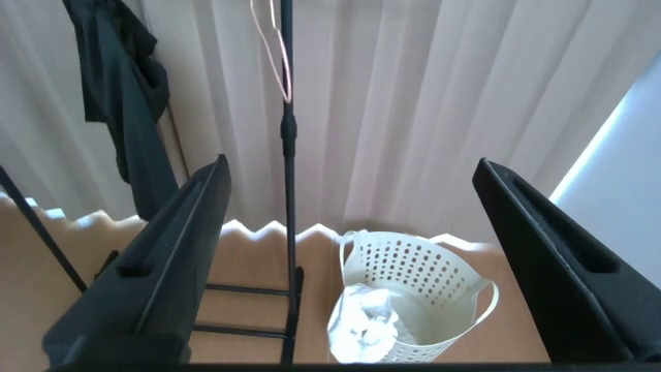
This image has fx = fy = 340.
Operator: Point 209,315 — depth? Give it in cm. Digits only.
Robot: 122.3
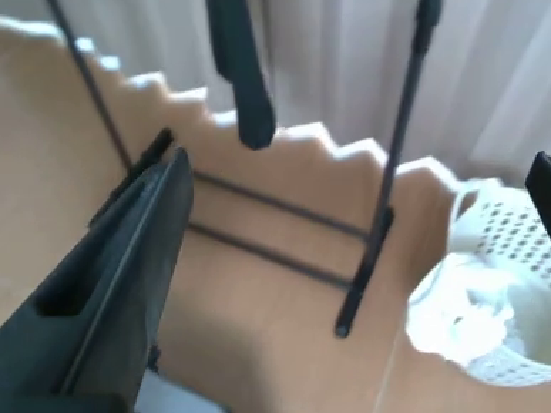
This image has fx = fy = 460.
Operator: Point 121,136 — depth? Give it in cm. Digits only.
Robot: 157.7
